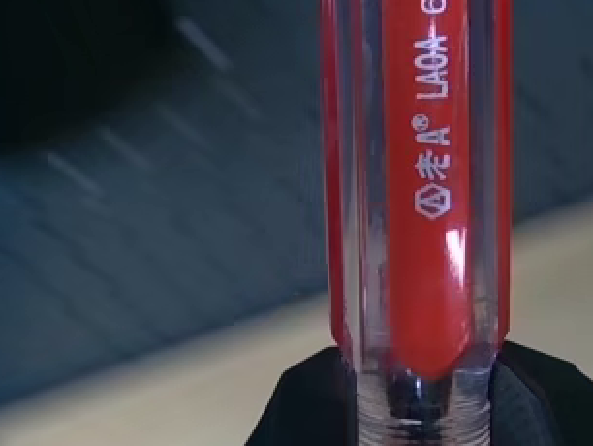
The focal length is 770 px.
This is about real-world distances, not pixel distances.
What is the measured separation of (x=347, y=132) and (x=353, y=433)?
0.116 ft

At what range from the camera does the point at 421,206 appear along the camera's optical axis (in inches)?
3.44

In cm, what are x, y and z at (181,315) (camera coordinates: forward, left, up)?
(36.9, 5.4, -4.5)

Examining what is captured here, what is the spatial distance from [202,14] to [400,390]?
0.188 meters

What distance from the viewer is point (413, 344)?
0.295ft

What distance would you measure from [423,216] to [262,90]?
193 mm

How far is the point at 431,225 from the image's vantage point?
88 millimetres

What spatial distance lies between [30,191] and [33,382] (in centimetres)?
13.9

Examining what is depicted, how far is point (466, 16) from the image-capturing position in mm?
87

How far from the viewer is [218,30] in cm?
25.8

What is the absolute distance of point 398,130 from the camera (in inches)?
3.44

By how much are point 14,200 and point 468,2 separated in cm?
27.4

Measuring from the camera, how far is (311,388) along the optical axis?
0.283 feet

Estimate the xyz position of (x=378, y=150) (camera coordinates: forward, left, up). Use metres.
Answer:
(0.088, -0.010, 0.008)

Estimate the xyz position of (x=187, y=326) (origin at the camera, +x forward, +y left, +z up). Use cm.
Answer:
(37.4, 5.3, -5.1)

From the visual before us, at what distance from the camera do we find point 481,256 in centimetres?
9.0

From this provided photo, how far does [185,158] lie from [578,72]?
147 mm

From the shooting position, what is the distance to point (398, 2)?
0.087m
